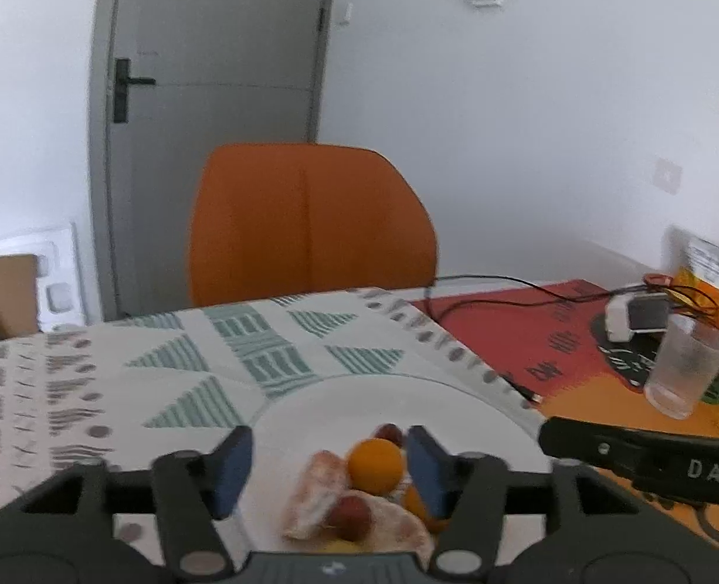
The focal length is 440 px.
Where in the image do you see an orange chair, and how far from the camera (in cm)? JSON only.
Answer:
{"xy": [313, 222], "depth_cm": 78.3}

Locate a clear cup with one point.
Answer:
[687, 366]

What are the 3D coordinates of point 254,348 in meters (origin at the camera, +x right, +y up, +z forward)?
(-0.099, -0.053, 0.402)

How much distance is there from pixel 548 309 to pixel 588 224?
30.5 cm

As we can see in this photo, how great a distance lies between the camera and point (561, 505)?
0.234 ft

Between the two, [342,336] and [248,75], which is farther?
[248,75]

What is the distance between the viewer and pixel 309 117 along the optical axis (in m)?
1.643

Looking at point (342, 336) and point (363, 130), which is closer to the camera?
point (342, 336)

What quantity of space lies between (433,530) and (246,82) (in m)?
1.601

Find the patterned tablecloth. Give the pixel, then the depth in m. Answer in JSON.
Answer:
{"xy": [43, 398], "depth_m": 0.285}

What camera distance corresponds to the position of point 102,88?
46.28 inches

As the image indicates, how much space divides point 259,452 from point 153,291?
4.960ft

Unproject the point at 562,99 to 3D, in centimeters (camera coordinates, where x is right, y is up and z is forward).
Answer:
(43.2, 41.6, 79.3)

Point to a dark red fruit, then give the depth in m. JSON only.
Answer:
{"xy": [389, 434], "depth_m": 0.286}

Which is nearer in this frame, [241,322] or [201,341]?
[201,341]

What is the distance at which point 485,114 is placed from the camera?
3.216 feet

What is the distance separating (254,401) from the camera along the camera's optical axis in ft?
1.081

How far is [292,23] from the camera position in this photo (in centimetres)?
144.1

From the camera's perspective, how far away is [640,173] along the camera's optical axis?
0.677 m

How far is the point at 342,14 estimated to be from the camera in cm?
141.8

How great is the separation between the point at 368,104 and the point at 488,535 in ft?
4.834
